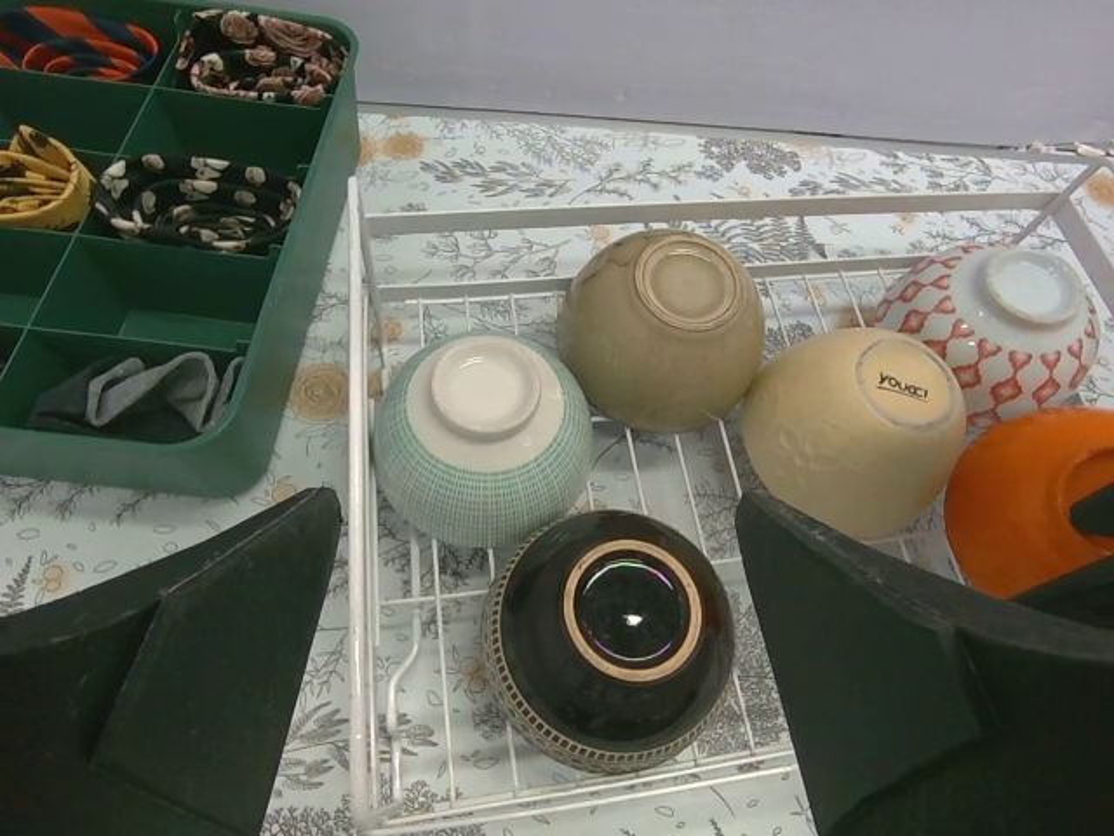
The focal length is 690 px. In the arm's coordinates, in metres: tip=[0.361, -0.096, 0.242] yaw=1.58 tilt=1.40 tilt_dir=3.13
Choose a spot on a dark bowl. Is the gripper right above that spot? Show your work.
Dark bowl: at (610, 636)
Spot straight below the gripper: (494, 646)
Error right in the picture ≈ 0.040 m
Error up in the picture ≈ -0.001 m
Picture right, in the arm's axes = (cos(yaw), sin(yaw)) = (cos(1.58), sin(1.58)) = (-0.009, 1.000)
Picture up, in the arm's axes = (-sin(yaw), cos(yaw)) = (-1.000, -0.009)
Move = error right · picture right + error up · picture up = 0.040 · (-0.009, 1.000) + (-0.001) · (-1.000, -0.009) = (0.001, 0.040) m
Target = tip + move = (0.361, -0.096) + (0.001, 0.040) = (0.362, -0.056) m
Length of the move = √(0.001² + 0.040²) = 0.040 m
Lined up (within 0.02 m)? 0.040 ≥ 0.02, so no
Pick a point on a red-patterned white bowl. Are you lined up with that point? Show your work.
Red-patterned white bowl: at (1006, 314)
Spot straight below the gripper: (494, 646)
Error right in the picture ≈ 0.254 m
Error up in the picture ≈ 0.166 m
Picture right, in the arm's axes = (cos(yaw), sin(yaw)) = (cos(1.58), sin(1.58)) = (-0.009, 1.000)
Picture up, in the arm's axes = (-sin(yaw), cos(yaw)) = (-1.000, -0.009)
Move = error right · picture right + error up · picture up = 0.254 · (-0.009, 1.000) + 0.166 · (-1.000, -0.009) = (-0.168, 0.253) m
Target = tip + move = (0.361, -0.096) + (-0.168, 0.253) = (0.193, 0.157) m
Length of the move = √((-0.168)² + 0.253²) = 0.304 m
Lined up (within 0.02 m)? 0.304 ≥ 0.02, so no
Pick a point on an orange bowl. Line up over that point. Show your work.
Orange bowl: at (1015, 486)
Spot straight below the gripper: (494, 646)
Error right in the picture ≈ 0.250 m
Error up in the picture ≈ 0.082 m
Picture right, in the arm's axes = (cos(yaw), sin(yaw)) = (cos(1.58), sin(1.58)) = (-0.009, 1.000)
Picture up, in the arm's axes = (-sin(yaw), cos(yaw)) = (-1.000, -0.009)
Move = error right · picture right + error up · picture up = 0.250 · (-0.009, 1.000) + 0.082 · (-1.000, -0.009) = (-0.084, 0.249) m
Target = tip + move = (0.361, -0.096) + (-0.084, 0.249) = (0.277, 0.153) m
Length of the move = √((-0.084)² + 0.249²) = 0.263 m
Lined up to begin with (within 0.02 m)? 0.263 ≥ 0.02, so no
